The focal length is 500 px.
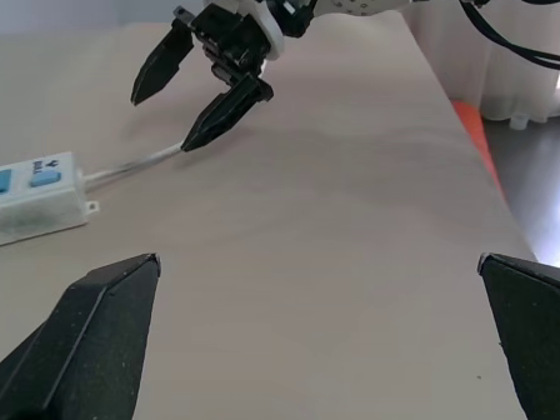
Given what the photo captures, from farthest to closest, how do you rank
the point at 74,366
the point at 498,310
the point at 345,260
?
the point at 345,260 > the point at 498,310 > the point at 74,366

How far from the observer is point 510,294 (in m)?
0.09

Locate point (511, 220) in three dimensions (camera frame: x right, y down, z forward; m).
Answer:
(0.157, 0.007, 0.336)

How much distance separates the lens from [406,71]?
0.55 m

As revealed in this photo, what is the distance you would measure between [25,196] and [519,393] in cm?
31.8

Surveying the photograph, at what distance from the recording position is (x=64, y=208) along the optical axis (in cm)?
33.3

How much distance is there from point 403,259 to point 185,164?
19.1cm

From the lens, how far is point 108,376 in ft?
0.24

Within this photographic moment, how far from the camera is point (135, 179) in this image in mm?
387

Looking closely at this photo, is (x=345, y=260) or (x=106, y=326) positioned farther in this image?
(x=345, y=260)

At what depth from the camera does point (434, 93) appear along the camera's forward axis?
0.50 m

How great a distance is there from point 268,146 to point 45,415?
372 mm

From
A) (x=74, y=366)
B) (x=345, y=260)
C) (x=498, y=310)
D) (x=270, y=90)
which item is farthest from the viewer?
(x=270, y=90)

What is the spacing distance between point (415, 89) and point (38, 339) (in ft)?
1.62

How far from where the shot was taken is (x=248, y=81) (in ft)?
1.26

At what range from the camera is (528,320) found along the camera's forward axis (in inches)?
3.34

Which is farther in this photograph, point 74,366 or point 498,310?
point 498,310

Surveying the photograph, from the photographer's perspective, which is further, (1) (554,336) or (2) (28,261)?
(2) (28,261)

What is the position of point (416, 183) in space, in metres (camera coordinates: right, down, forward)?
(0.103, -0.020, 0.375)

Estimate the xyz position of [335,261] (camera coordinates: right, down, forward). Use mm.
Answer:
(35, 33, 309)

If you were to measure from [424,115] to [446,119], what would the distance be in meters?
0.02

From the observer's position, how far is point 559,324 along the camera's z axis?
2.97 inches

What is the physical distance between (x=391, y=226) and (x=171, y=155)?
19.1 centimetres
